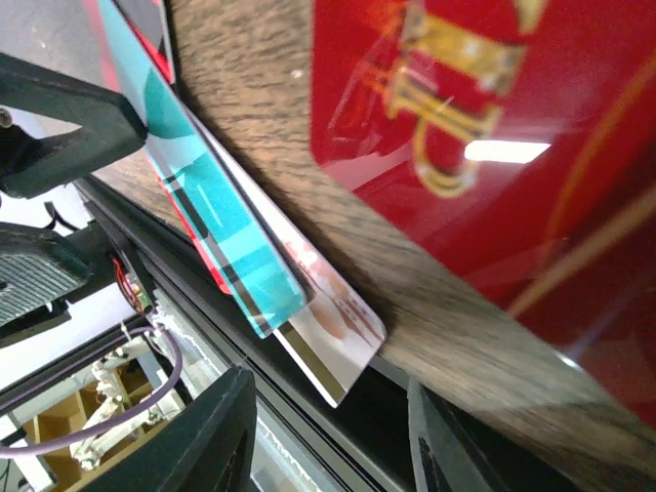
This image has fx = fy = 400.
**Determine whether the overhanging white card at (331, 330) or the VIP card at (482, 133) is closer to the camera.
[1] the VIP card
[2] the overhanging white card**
[1]

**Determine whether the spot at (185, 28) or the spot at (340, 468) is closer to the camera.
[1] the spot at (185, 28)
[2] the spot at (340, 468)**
[1]

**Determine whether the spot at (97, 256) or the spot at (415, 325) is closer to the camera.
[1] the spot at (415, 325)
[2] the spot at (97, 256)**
[1]

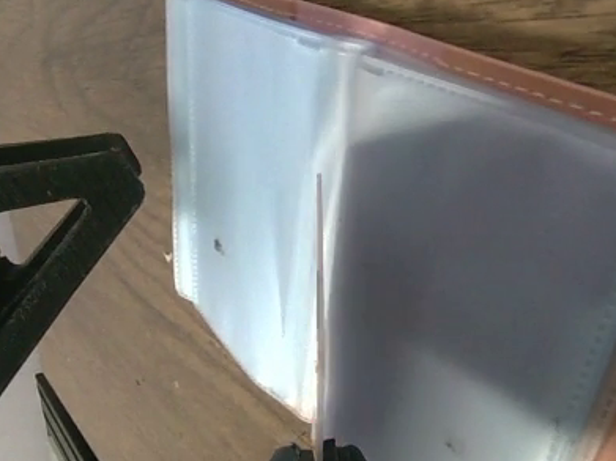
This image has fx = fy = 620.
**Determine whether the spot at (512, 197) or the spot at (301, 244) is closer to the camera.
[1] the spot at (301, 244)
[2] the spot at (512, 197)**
[2]

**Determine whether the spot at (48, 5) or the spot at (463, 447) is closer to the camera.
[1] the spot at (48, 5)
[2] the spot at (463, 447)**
[2]

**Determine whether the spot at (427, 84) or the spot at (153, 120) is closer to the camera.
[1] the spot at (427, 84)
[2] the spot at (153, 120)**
[1]

